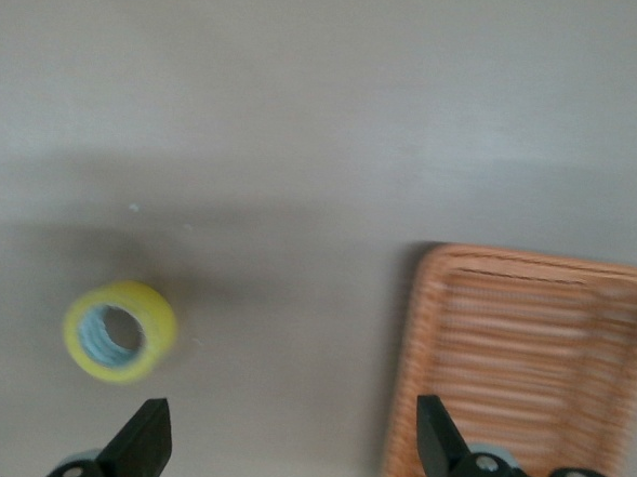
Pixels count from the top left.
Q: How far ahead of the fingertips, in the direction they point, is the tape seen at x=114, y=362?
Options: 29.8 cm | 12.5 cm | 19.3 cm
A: 29.8 cm
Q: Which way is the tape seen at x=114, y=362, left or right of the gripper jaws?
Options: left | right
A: left
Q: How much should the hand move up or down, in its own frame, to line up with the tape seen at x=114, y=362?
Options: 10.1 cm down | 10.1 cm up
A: 10.1 cm down
